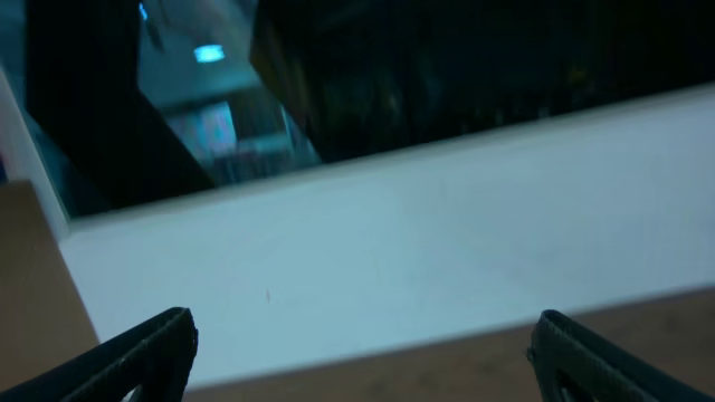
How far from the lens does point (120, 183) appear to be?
2.222ft

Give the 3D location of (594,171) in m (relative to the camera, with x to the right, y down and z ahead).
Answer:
(0.430, -0.055, 0.661)

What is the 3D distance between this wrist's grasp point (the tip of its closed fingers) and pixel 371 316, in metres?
0.639

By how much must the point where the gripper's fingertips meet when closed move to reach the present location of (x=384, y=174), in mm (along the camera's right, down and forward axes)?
(44, -81, 550)

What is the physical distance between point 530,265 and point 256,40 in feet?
2.118

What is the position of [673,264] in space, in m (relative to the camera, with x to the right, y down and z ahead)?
(0.619, 0.124, 0.711)

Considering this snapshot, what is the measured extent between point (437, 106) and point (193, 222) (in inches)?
19.21

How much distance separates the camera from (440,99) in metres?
0.646

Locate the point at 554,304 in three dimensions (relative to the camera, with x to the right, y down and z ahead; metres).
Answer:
(0.383, 0.203, 0.711)

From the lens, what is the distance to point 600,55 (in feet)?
2.091

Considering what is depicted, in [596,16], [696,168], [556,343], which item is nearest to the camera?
[556,343]

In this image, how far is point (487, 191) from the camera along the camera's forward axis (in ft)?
2.153

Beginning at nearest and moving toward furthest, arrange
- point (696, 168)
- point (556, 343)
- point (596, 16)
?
point (556, 343) < point (596, 16) < point (696, 168)

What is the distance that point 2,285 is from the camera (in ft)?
1.883

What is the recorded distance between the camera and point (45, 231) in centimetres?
67.0

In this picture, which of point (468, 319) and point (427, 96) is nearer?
point (427, 96)

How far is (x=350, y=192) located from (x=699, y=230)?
2.244ft

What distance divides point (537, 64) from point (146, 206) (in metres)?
0.761

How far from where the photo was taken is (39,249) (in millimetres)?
650

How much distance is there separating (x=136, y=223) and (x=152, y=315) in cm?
18.4

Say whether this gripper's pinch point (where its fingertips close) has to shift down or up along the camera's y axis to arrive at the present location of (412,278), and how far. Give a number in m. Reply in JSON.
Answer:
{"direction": "down", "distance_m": 0.112}

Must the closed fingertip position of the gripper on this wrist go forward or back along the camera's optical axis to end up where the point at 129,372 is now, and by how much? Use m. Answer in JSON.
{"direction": "back", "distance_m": 0.023}

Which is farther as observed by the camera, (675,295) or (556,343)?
(675,295)

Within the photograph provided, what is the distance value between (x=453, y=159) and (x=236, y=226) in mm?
410

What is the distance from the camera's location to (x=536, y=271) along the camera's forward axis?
0.693 metres

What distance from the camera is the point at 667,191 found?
67.8 centimetres

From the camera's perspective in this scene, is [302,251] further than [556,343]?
Yes
